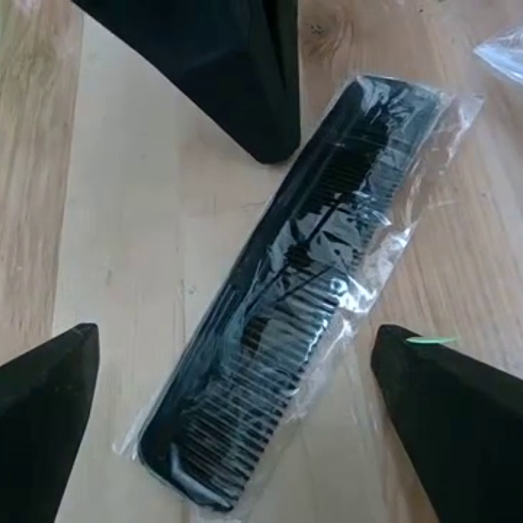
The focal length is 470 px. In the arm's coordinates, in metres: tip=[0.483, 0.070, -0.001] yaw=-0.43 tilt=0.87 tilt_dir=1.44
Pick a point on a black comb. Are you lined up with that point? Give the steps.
Black comb: at (302, 291)
Spot straight below the gripper: (254, 358)
Offset right in the picture ≈ 0.014 m
Offset up in the picture ≈ 0.017 m
Picture right, in the arm's axes = (cos(yaw), sin(yaw)) = (cos(-0.43), sin(-0.43)) = (0.909, -0.417)
Picture up, in the arm's axes = (-sin(yaw), cos(yaw)) = (0.417, 0.909)
Move = offset right * picture right + offset up * picture up = 0.014 * (0.909, -0.417) + 0.017 * (0.417, 0.909) = (0.020, 0.010) m
New position = tip + move = (0.483, 0.070) + (0.020, 0.010) = (0.503, 0.080) m
Distance to move = sqrt(0.020^2 + 0.010^2) = 0.022 m
Lined up (within 0.02 m)? 0.022 >= 0.02, so no
